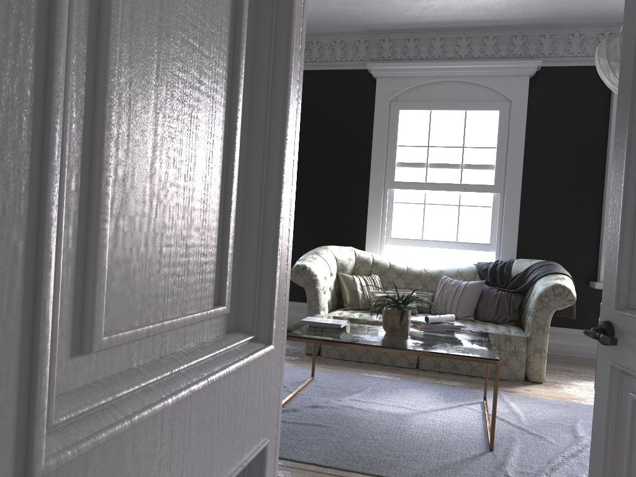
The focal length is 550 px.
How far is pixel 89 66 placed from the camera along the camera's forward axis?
503 millimetres

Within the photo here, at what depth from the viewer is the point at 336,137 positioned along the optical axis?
732 centimetres

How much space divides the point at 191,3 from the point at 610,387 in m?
1.67

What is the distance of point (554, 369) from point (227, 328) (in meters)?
5.72

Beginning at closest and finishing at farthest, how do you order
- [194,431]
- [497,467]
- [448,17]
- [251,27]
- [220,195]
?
1. [194,431]
2. [220,195]
3. [251,27]
4. [497,467]
5. [448,17]

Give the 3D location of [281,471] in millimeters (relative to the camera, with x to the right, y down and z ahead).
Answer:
(-190, 1159, 2873)

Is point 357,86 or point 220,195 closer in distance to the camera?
point 220,195

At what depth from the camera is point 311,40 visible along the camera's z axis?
24.0 ft

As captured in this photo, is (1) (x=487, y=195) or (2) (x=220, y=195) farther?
(1) (x=487, y=195)

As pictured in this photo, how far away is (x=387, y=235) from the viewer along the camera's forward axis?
710cm

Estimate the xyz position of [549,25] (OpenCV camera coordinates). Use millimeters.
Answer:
(2743, -2653, 6529)

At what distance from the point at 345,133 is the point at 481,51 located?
1.95m

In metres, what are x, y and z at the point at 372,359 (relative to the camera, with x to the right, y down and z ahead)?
(0.54, 1.10, 5.50)

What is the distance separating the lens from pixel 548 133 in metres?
6.66

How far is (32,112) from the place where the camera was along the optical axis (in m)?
0.39

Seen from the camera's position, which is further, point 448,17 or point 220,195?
point 448,17

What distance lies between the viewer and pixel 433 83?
6.91 meters

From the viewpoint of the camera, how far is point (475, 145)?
22.3 ft

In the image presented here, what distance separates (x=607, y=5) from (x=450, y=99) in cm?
189

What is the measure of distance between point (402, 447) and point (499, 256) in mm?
3976

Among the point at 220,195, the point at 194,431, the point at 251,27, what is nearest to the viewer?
the point at 194,431

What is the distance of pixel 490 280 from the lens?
238 inches

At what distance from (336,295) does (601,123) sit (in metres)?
3.73
